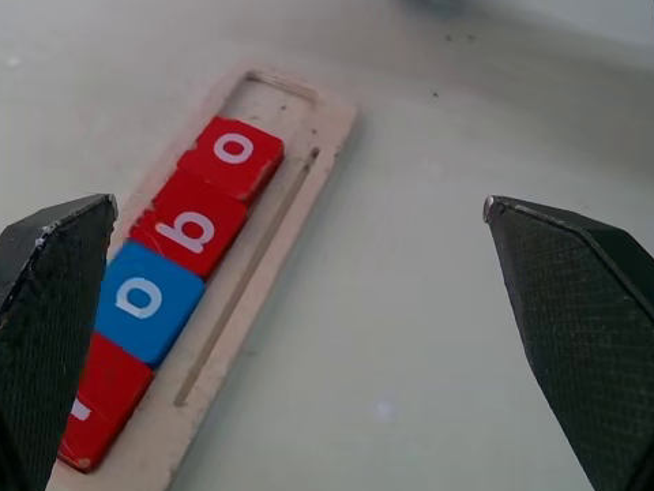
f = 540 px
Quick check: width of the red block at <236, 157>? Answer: The red block at <236, 157>: about 3.2 cm.
